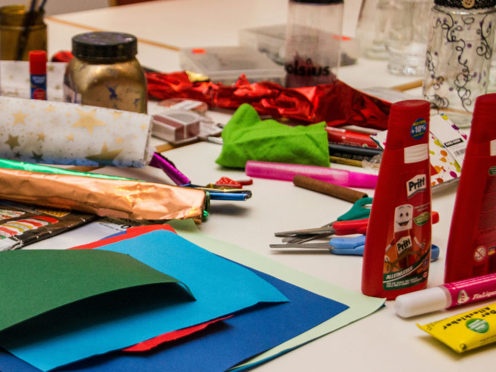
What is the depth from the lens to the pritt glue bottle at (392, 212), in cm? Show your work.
Opposite edges: (415, 99), (391, 299)
Real size across the view ≈ 18.7 cm
Apparent size = sqrt((415 - 391)^2 + (299 - 99)^2) = 201 px
Focal length ≈ 1570 px
Depth = focal length * real size / apparent size = 1570 * 18.7 / 201 = 146.1 cm
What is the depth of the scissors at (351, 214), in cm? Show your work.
Opposite edges: (283, 242), (371, 206)
Real size across the view ≈ 9.5 cm
Apparent size = sqrt((371 - 283)^2 + (242 - 206)^2) = 95 px
Depth = focal length * real size / apparent size = 1570 * 9.5 / 95 = 157.0 cm
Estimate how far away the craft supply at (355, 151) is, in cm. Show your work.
Opposite edges: (328, 146), (381, 152)
Real size across the view ≈ 6.1 cm
Apparent size = sqrt((381 - 328)^2 + (152 - 146)^2) = 53 px
Depth = focal length * real size / apparent size = 1570 * 6.1 / 53 = 180.7 cm
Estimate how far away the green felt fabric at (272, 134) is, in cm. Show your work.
Opposite edges: (221, 136), (327, 134)
Real size across the view ≈ 11.7 cm
Apparent size = sqrt((327 - 221)^2 + (136 - 134)^2) = 106 px
Depth = focal length * real size / apparent size = 1570 * 11.7 / 106 = 173.3 cm
